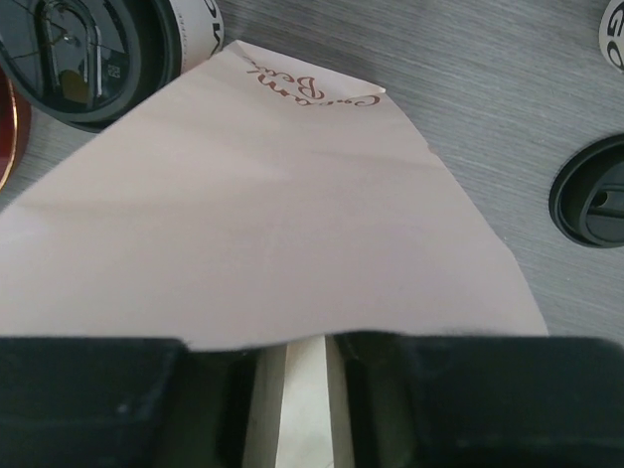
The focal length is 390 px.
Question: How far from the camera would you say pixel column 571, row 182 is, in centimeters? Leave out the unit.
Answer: 27.8

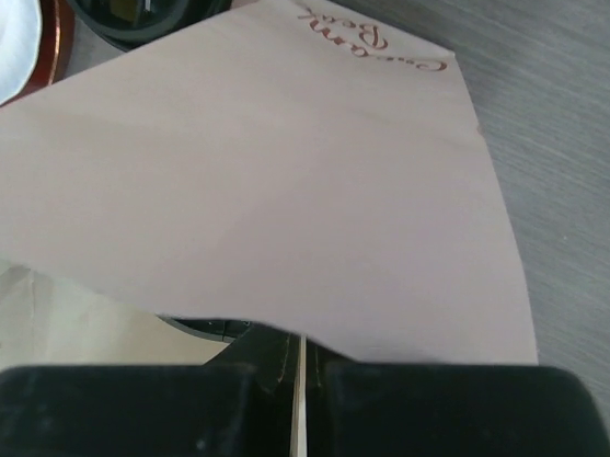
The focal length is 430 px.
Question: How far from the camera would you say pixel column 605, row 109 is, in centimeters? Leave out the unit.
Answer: 26.0

